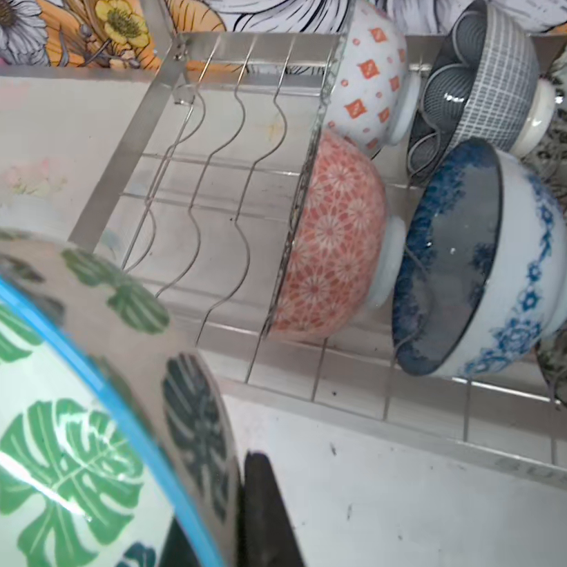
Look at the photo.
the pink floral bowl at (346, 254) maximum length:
0.087 m.
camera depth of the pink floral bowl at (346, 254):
0.214 m.
